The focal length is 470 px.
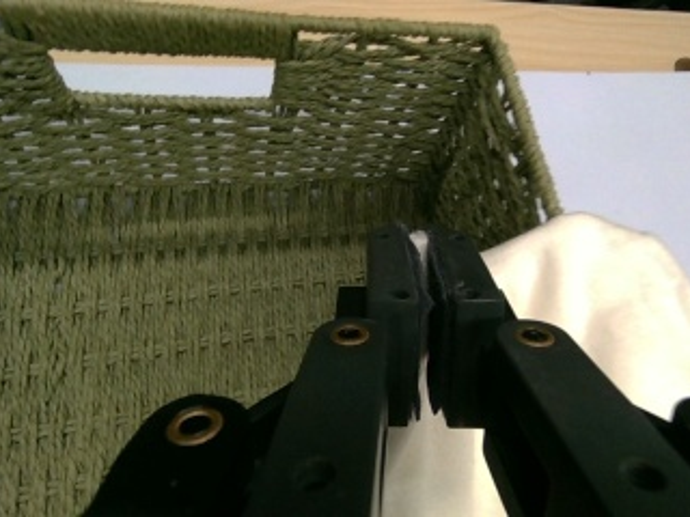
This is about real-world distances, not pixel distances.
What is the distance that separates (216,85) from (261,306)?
14.5 cm

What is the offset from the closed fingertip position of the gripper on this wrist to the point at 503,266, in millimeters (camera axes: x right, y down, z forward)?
(31, -5, 32)

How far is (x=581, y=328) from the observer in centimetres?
12.7

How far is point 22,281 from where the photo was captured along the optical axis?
0.758ft

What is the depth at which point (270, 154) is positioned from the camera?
245 millimetres

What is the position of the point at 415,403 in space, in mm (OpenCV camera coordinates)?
(13, 27, 86)

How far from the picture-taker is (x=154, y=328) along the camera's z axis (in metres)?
0.232

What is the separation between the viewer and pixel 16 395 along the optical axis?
213mm

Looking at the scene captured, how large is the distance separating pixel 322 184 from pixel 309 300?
0.228 feet

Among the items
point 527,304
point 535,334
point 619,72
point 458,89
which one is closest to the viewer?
point 535,334

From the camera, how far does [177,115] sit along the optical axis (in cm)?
21.2

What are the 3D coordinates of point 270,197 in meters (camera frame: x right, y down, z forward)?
(-0.041, -0.035, 0.268)

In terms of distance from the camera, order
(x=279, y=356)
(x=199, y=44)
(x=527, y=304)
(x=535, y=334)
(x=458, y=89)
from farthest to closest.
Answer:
(x=279, y=356), (x=458, y=89), (x=199, y=44), (x=527, y=304), (x=535, y=334)

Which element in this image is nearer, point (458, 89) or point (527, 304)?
point (527, 304)

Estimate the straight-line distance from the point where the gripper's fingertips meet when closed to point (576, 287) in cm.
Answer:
4.9

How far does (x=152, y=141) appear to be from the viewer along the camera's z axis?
226 mm

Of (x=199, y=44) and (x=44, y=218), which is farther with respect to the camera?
(x=44, y=218)

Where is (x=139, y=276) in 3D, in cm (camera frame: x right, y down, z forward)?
(-10.1, 0.9, 24.0)

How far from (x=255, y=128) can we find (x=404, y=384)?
0.574ft

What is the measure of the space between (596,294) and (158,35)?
167mm

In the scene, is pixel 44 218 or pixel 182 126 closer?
pixel 182 126

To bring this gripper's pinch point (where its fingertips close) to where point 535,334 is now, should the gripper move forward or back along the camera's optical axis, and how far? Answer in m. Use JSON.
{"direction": "back", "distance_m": 0.037}

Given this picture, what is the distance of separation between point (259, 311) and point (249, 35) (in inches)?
5.07

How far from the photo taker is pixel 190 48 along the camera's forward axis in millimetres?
174

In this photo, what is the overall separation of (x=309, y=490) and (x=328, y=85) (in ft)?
0.591

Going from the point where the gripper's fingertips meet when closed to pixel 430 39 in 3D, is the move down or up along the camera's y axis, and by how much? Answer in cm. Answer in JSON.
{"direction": "up", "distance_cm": 9.6}

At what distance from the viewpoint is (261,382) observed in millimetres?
229
